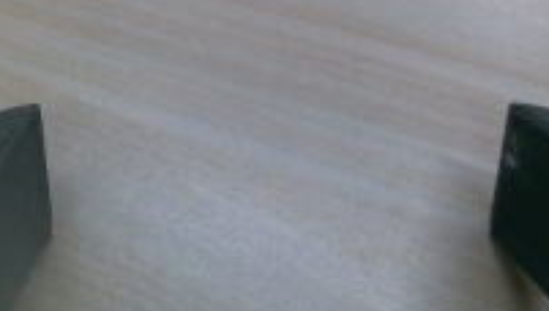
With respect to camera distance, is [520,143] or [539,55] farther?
[539,55]

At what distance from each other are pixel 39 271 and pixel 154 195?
0.028m

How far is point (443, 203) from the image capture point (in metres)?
0.128

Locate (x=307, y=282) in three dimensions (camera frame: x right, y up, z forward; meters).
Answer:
(0.006, -0.025, 0.120)

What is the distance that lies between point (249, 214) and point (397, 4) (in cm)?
6.3

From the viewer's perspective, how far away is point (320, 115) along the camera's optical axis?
133mm

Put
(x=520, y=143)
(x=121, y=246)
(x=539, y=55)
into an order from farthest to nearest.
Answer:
(x=539, y=55)
(x=121, y=246)
(x=520, y=143)

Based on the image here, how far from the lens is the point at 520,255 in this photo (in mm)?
96

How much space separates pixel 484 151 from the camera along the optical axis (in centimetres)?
13.3

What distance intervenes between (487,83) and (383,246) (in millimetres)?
46

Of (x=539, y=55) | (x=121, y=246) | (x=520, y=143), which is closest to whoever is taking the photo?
(x=520, y=143)

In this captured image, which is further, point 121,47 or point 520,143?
point 121,47

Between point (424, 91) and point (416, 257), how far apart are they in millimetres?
38

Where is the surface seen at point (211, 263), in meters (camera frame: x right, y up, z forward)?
(-0.013, -0.021, 0.120)

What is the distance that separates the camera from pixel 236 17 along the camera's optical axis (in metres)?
0.141

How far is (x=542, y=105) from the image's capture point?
0.137 meters

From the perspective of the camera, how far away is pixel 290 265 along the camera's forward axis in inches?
4.78

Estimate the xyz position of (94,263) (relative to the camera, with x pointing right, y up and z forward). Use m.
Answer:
(-0.036, -0.022, 0.119)

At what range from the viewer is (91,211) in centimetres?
12.3

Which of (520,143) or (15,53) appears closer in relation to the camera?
(520,143)

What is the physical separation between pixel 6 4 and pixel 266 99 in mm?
70

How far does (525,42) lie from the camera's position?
14.3 centimetres

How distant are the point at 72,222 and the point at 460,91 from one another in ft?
0.295
